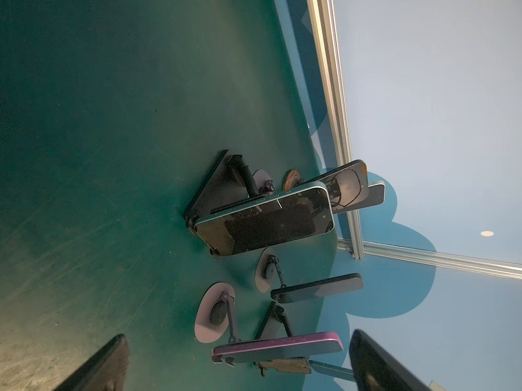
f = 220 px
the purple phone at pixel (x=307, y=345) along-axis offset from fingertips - 3.5 inches
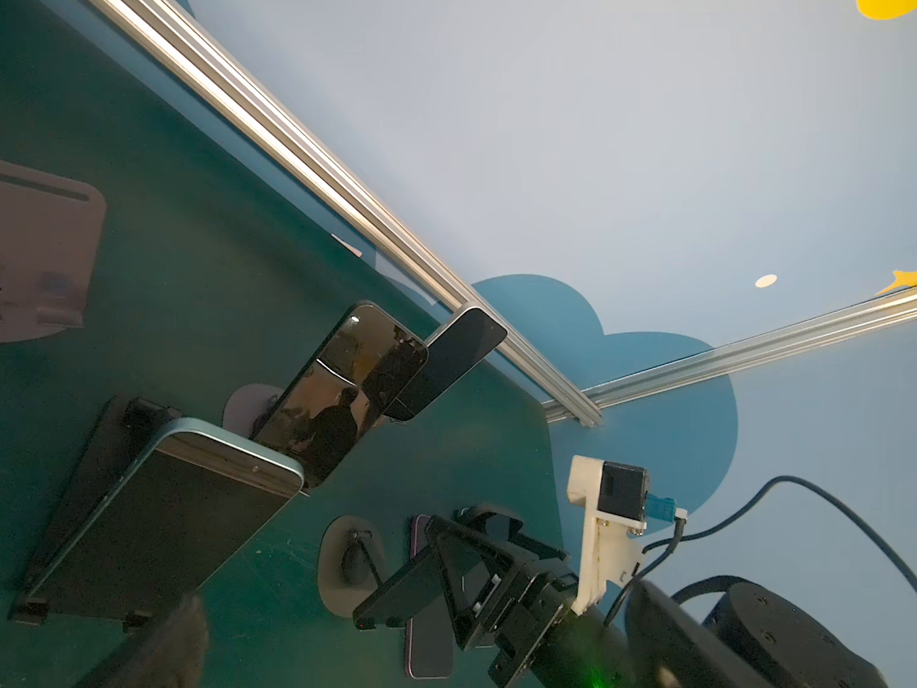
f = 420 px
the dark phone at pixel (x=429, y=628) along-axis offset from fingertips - 8.5 inches
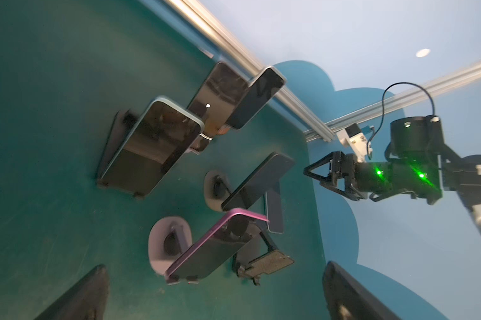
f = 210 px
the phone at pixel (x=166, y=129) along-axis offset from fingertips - 7.1 inches
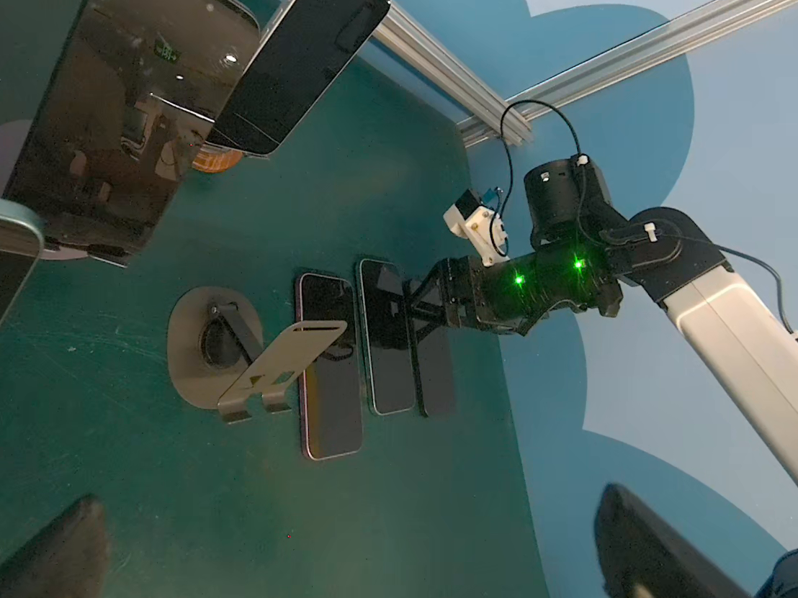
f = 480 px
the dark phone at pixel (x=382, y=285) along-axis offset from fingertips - 14.9 inches
